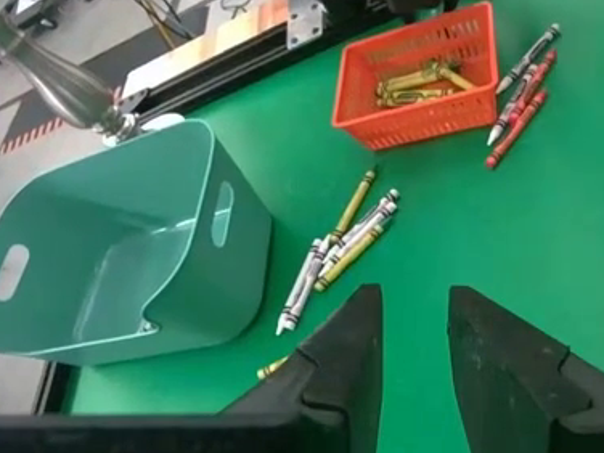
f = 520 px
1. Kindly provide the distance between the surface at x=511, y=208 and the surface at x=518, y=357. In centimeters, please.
about 35.7 centimeters
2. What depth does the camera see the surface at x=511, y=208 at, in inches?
about 15.7 inches
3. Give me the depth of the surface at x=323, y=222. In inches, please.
about 19.6 inches
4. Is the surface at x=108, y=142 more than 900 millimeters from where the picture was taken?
no
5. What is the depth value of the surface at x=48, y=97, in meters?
about 0.569 meters
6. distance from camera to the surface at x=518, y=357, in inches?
about 2.7 inches
